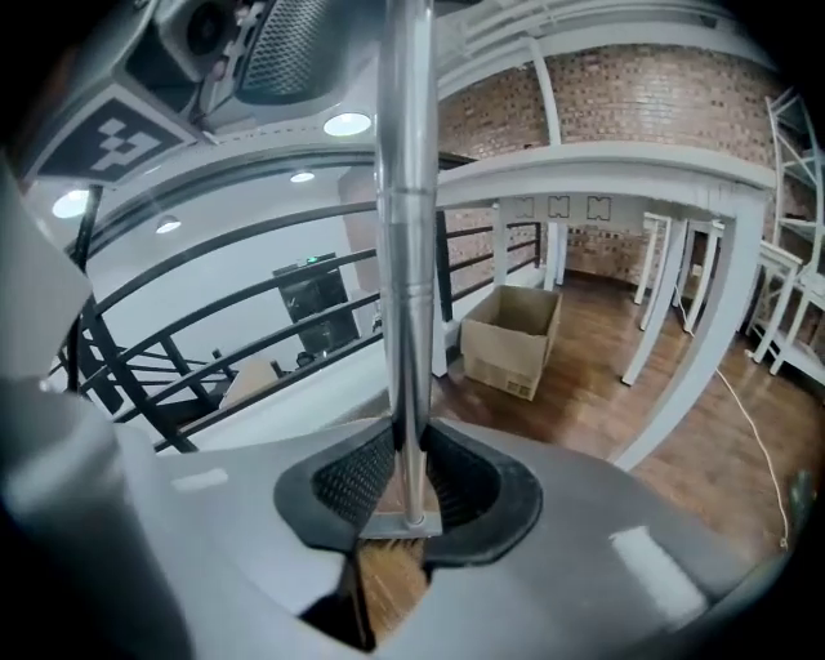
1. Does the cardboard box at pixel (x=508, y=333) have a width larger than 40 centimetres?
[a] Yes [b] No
[b]
